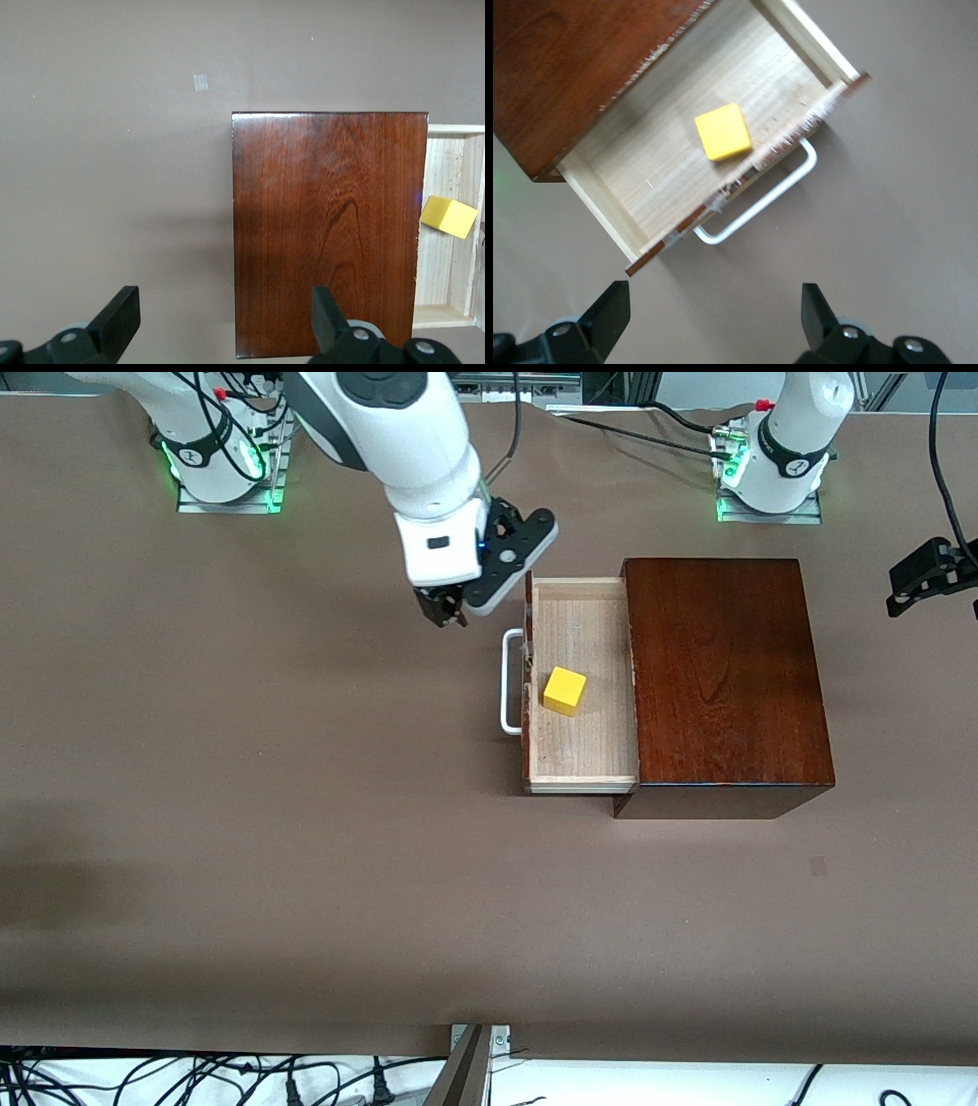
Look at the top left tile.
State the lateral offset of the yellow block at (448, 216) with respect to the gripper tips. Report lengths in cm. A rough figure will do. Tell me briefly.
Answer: 32 cm to the right, approximately.
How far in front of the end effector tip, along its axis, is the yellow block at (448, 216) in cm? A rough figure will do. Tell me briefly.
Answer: 28 cm.
